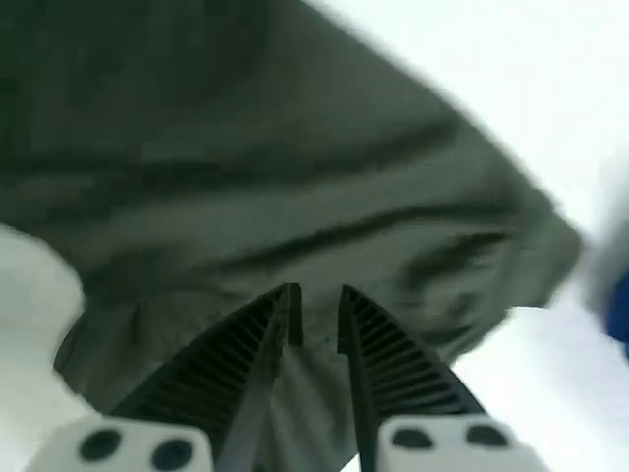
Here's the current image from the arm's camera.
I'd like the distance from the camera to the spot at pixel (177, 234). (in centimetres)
Maybe 19.8 centimetres.
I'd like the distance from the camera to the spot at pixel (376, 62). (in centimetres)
Maybe 18.6 centimetres.
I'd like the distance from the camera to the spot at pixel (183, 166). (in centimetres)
Maybe 19.2 centimetres.
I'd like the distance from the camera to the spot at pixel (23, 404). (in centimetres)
Maybe 21.4 centimetres.
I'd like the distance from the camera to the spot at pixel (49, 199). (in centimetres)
Maybe 19.3 centimetres.
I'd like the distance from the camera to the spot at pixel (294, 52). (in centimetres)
Maybe 18.3 centimetres.
